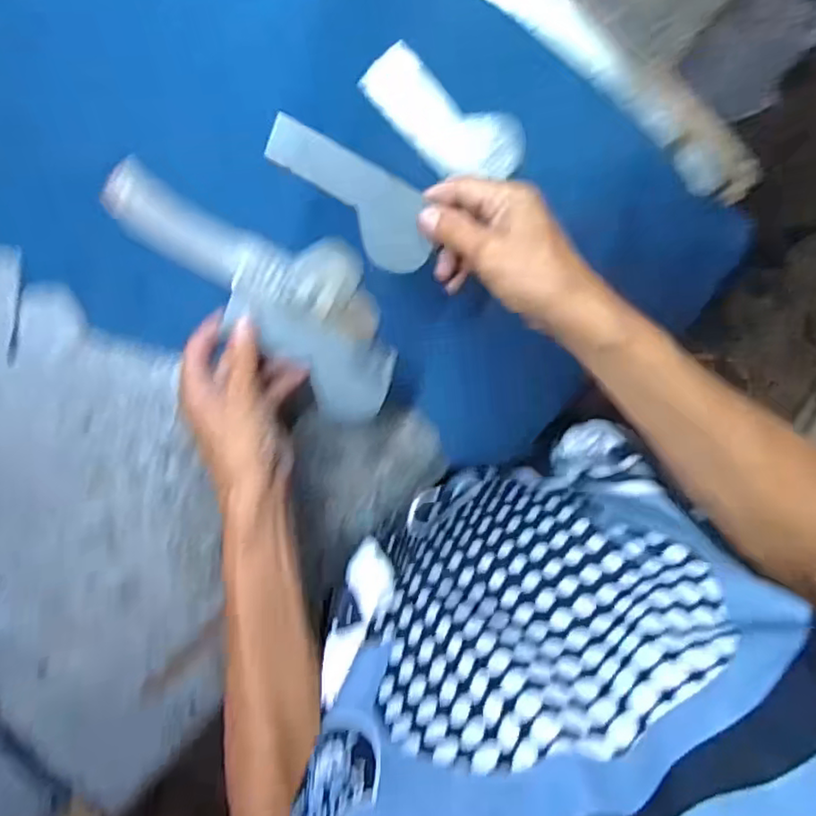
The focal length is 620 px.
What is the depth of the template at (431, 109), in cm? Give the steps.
Endpoints: (367, 68), (515, 171)
Actual size: about 14.5 cm
Size in pixels = sqrt((515 - 367)^2 + (171 - 68)^2) = 180 px
Distance from the camera = focal length * actual size / size in pixels = 620 * 14.5 / 180 = 49.9 cm
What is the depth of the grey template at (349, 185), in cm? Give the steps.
Endpoints: (279, 113), (428, 261)
Actual size: about 14.3 cm
Size in pixels = sqrt((428 - 279)^2 + (261 - 113)^2) = 210 px
Distance from the camera = focal length * actual size / size in pixels = 620 * 14.3 / 210 = 42.2 cm
